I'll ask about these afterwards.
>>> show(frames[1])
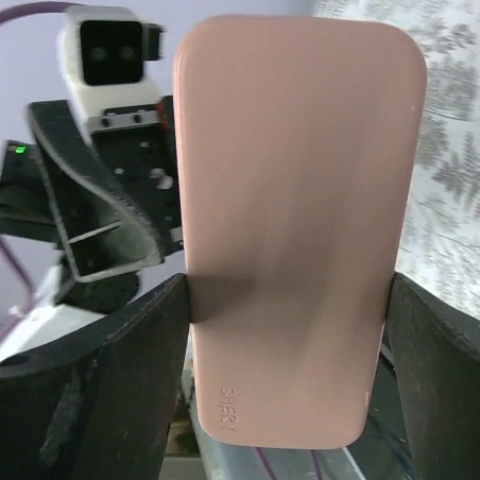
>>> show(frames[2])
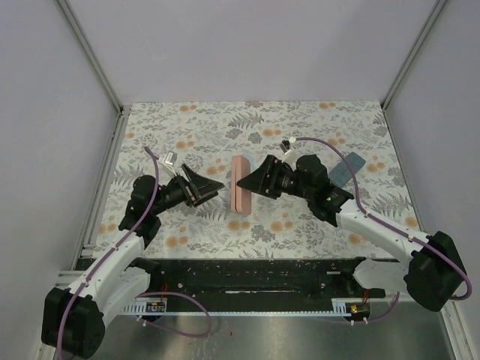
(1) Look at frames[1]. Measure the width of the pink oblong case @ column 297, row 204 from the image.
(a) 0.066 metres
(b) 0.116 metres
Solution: a
